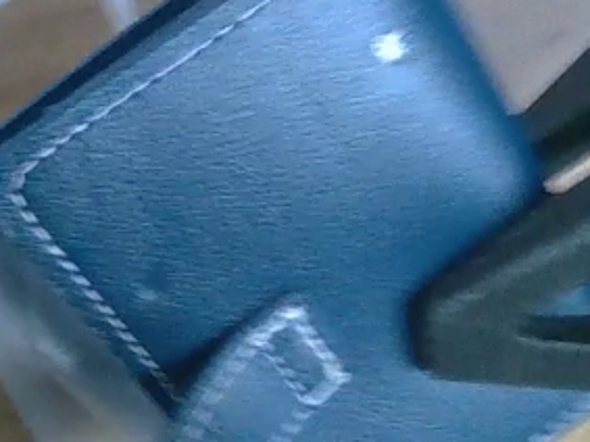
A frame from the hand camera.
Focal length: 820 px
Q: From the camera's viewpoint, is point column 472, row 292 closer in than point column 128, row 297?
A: nope
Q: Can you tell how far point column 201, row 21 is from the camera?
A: 10.1 centimetres
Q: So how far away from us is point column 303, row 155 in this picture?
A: 11.2 centimetres
